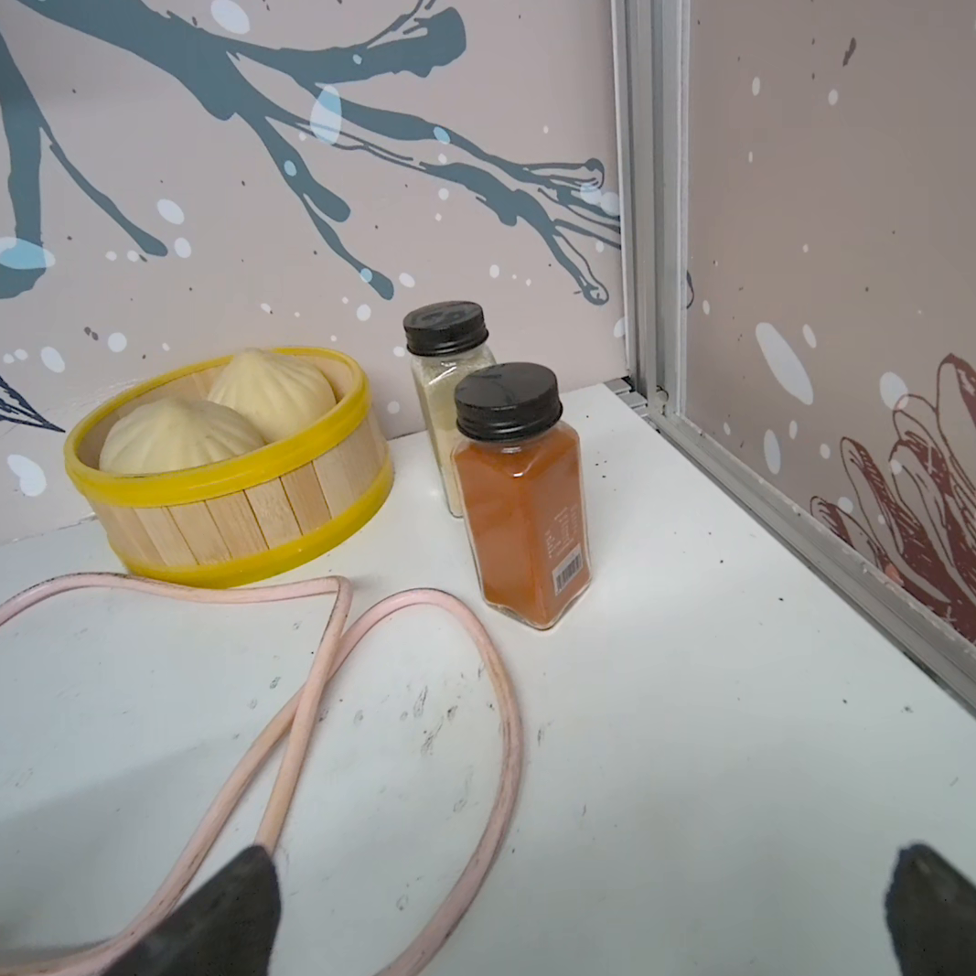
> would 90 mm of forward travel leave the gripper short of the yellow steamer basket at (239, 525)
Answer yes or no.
yes
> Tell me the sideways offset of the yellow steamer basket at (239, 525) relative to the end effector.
Around 179 mm to the left.
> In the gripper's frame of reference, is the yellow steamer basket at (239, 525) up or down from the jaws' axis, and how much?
Move the gripper 54 mm down.
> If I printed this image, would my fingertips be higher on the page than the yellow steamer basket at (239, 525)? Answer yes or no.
No.
